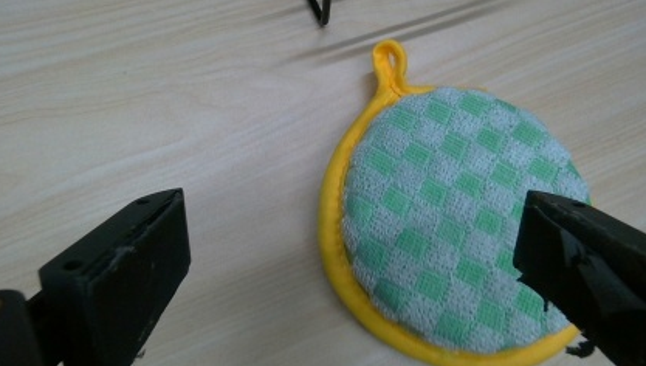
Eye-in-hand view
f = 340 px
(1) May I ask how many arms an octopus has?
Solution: Eight arms
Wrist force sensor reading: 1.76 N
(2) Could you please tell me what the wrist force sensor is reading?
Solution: The wrist force sensor is reading 1.76 N.
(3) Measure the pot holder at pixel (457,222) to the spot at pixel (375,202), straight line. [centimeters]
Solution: 3.2
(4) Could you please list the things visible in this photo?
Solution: A round green and white checked pot holder with yellow trim, a light wood-grain surface, black gripper fingers and a bit of a dark object at the top edge are in view.
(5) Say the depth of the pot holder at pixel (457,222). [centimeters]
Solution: 12.6
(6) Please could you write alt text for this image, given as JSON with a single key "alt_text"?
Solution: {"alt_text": "A round checked pot holder with a yellow edge and hanging loop on a pale wood-grain surface, seen between black gripper fingers."}
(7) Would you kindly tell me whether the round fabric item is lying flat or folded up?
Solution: It is lying flat on the surface.
